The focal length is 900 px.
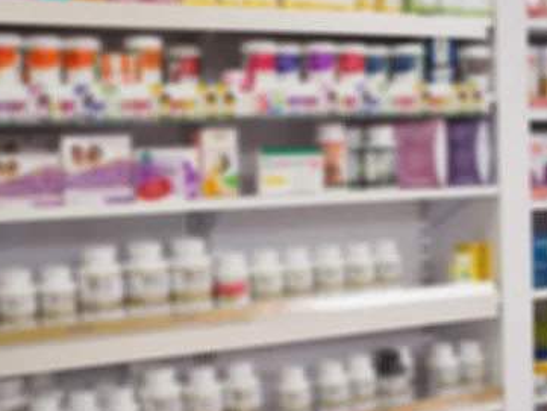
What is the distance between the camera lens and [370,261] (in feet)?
9.56

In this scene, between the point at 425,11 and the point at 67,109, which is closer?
the point at 67,109

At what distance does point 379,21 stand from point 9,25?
3.66 feet

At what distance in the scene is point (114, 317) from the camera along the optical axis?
259 cm

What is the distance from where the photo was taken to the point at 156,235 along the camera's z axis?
9.80 ft

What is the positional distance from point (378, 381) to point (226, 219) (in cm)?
75

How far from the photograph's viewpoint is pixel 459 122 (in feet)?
10.1

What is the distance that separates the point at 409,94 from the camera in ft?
9.55

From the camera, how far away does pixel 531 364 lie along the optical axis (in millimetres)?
3169

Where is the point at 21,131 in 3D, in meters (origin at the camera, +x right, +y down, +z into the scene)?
(-0.77, -0.23, 2.82)

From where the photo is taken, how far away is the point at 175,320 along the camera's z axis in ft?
8.63

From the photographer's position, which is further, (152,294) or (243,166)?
(243,166)

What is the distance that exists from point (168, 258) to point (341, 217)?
2.23 ft

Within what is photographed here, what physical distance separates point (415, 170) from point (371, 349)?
2.44 ft

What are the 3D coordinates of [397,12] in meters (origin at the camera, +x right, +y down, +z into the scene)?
(0.40, -0.62, 2.95)

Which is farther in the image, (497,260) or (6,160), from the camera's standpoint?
(497,260)

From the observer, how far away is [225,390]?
9.11ft

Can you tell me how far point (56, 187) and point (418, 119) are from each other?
1362mm

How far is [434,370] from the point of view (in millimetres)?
3053

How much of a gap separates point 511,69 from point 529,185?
41cm

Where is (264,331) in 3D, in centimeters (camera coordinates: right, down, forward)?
(-3, 38, 272)
